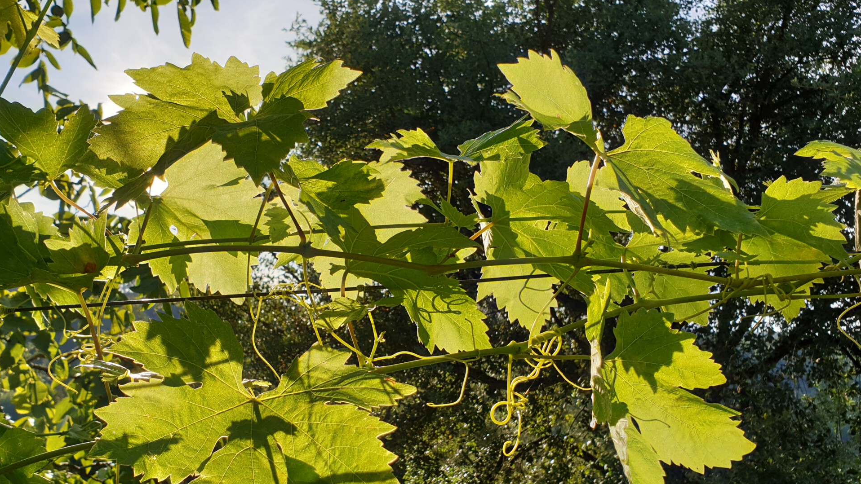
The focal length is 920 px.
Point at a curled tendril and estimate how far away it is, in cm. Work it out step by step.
Location: (514, 404)
Edges: (503, 454), (544, 344)
Size in pixels = sqrt((544 - 503)**2 + (454 - 344)**2) = 117 px
True size ~ 7.8 cm
Distance = focal length * true size / size in pixels = 920 * 7.8 / 117 = 61.3 cm
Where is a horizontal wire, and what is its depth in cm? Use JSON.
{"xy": [234, 297], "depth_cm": 58.0}
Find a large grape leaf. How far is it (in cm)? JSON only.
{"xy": [262, 449], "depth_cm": 48.5}
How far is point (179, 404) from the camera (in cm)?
47.8
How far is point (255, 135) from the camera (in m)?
0.429
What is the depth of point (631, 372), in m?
0.529
